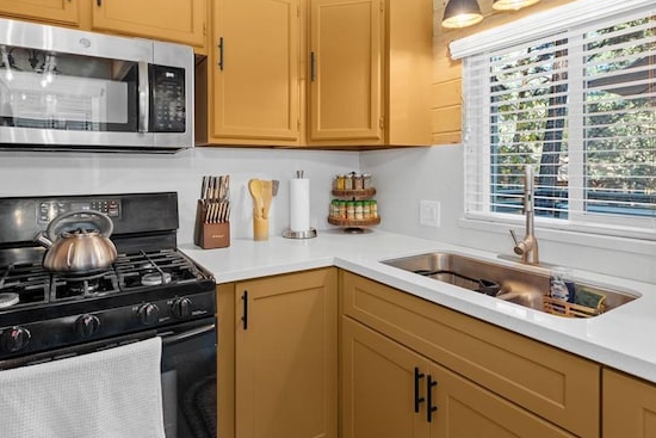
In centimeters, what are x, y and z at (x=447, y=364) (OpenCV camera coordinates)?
(35, 43, 127)

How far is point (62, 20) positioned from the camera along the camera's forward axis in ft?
4.70

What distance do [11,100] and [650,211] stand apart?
211 centimetres

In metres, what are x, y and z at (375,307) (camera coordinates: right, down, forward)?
(0.17, 0.32, 1.54)

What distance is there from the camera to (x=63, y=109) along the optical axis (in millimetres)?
1422

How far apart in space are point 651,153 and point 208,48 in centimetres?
165

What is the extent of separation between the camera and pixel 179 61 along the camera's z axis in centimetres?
161

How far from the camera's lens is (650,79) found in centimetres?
137

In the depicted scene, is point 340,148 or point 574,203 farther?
point 340,148

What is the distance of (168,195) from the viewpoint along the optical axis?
74.8 inches

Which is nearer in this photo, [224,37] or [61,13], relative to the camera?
[61,13]

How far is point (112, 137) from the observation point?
1506 millimetres

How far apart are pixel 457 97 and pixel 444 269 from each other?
781mm

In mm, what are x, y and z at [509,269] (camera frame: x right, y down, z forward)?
(675, 185, 1616)

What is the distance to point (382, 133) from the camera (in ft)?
6.32

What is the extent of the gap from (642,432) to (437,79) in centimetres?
160

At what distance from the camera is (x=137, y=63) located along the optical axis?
1.52m

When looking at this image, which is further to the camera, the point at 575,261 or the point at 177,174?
the point at 177,174

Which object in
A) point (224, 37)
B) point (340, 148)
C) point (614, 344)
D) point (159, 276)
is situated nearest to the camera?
point (614, 344)

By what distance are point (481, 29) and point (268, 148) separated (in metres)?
1.12

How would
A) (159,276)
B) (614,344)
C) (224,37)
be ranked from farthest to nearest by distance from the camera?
(224,37), (159,276), (614,344)

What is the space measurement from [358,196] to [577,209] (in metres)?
1.03

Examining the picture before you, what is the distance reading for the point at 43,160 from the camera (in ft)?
5.51
